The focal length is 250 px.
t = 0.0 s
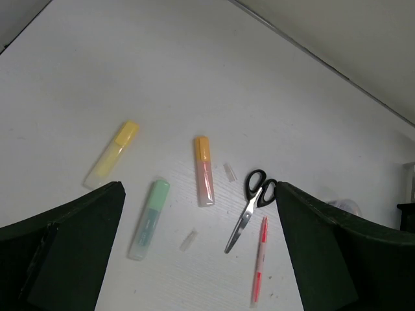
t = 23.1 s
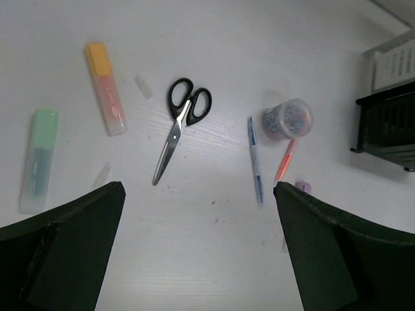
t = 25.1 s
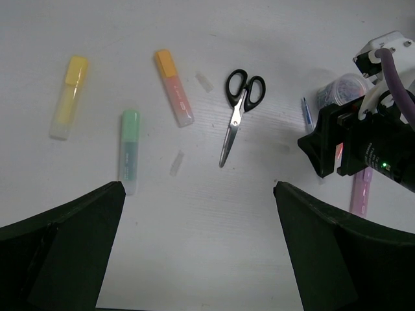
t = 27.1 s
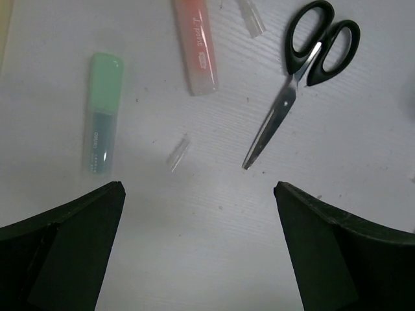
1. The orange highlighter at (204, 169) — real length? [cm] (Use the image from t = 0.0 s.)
11.7 cm
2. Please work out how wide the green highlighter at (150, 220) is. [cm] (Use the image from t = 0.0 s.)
2.5 cm
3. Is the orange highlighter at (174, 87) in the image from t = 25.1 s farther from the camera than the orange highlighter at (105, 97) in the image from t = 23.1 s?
Yep
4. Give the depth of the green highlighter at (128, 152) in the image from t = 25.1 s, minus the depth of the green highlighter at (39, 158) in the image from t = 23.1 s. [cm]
6.8 cm
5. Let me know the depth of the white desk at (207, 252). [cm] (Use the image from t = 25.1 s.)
37.1 cm
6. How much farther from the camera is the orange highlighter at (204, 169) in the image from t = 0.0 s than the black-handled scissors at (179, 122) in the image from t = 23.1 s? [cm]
6.3 cm
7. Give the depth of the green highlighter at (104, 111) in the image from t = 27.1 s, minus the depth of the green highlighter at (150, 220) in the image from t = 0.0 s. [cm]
-16.7 cm
